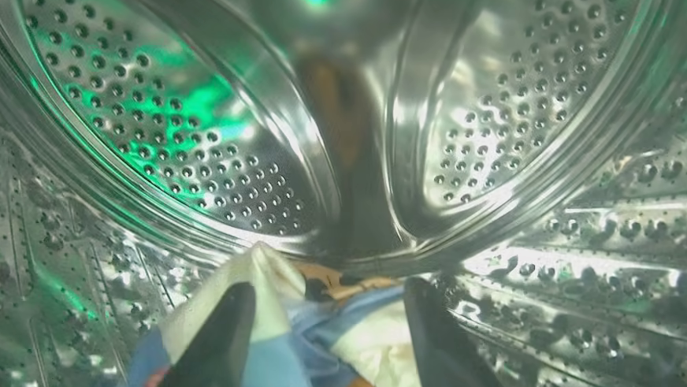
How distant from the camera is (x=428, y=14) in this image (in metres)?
0.290

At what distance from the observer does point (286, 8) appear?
279 mm

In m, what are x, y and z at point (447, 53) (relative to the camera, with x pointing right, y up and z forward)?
(0.079, 0.104, 0.307)

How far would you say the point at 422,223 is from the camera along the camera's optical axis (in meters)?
0.363

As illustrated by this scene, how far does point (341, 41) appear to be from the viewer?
11.52 inches

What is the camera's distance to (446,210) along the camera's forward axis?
0.354 meters

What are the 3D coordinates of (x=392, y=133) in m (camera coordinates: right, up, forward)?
(0.041, 0.048, 0.329)

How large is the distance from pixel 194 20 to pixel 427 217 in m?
0.245

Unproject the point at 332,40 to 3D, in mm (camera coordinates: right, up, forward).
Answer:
(-7, 108, 292)

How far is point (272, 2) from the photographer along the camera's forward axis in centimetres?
27.8

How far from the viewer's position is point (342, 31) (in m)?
0.289

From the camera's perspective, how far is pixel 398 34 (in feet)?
0.970

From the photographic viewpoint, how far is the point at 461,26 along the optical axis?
0.967 feet
